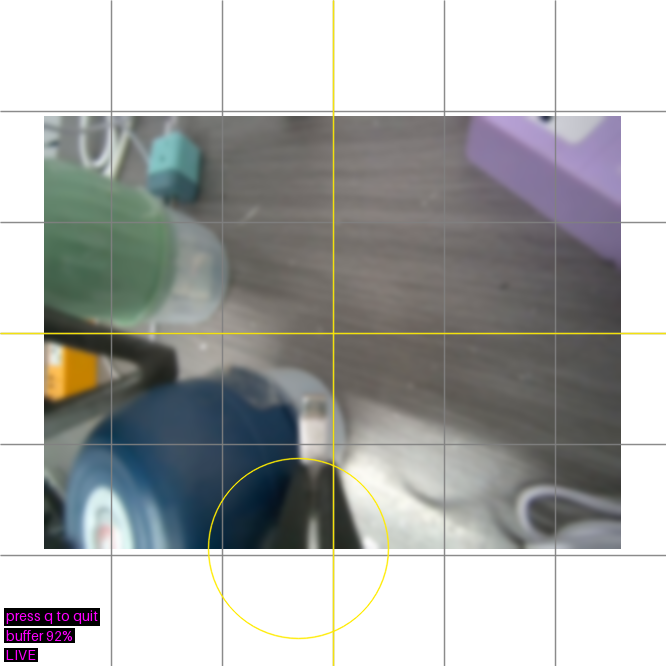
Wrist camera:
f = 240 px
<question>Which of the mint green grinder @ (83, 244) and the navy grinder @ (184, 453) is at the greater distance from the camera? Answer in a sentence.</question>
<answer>Between the mint green grinder @ (83, 244) and the navy grinder @ (184, 453), the one lying at greater depth is the mint green grinder.</answer>
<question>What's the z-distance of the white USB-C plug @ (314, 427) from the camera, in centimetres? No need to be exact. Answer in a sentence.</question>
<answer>The distance between the lens and the white USB-C plug @ (314, 427) is 8 cm.</answer>
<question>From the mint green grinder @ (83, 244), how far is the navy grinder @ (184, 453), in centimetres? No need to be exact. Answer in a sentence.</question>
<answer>The estimated distance from the navy grinder @ (184, 453) to the mint green grinder @ (83, 244) is 12 cm.</answer>
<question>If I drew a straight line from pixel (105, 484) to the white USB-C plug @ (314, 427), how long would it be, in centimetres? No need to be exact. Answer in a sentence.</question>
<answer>Measured point to point, pixel (105, 484) and the white USB-C plug @ (314, 427) are 7 cm apart.</answer>
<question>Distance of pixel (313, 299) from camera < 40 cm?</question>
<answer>Yes.</answer>
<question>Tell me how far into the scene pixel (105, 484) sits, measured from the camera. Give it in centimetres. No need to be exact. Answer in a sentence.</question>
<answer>The z-distance from the camera to pixel (105, 484) is 8 cm.</answer>
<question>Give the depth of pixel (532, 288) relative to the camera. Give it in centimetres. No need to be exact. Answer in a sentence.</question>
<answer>The distance between the camera and pixel (532, 288) comes out to 12 cm.</answer>
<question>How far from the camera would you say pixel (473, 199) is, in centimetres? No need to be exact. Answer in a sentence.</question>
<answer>The distance from the camera to pixel (473, 199) is 14 cm.</answer>
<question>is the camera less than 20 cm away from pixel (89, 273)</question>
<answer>Yes.</answer>
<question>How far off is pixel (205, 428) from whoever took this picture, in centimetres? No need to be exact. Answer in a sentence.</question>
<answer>The distance between the lens and pixel (205, 428) is 8 cm.</answer>
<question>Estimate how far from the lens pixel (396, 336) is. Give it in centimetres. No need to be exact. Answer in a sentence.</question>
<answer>Along the camera's viewing axis, pixel (396, 336) is 15 cm out.</answer>
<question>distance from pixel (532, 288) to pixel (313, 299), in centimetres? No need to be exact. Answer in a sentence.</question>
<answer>The vector from pixel (532, 288) to pixel (313, 299) has a length of 12 cm.</answer>
